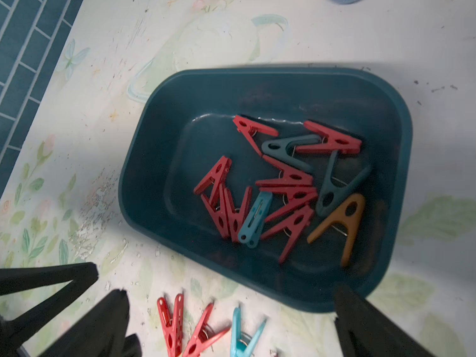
Coming at the red clip at <341, 142> from the same side as the red clothespin at <248, 126>: is that the left or right in the camera image?
A) right B) left
B

Which direction of camera yaw, right or left, would take the red clip at <341, 142> farther from the middle of the image?
A) right B) left
B

If a robot asked for the item further right, in the camera's view, chose wrongly, which did it take, the orange clothespin at <347, 215> or the pale teal clothespin at <237, 344>?
A) the pale teal clothespin B) the orange clothespin
A

Which way should a wrist camera swing, right or left, to re-center its view from the red clothespin at <248, 126> to the orange clothespin at <347, 215>?
A) right B) left
A

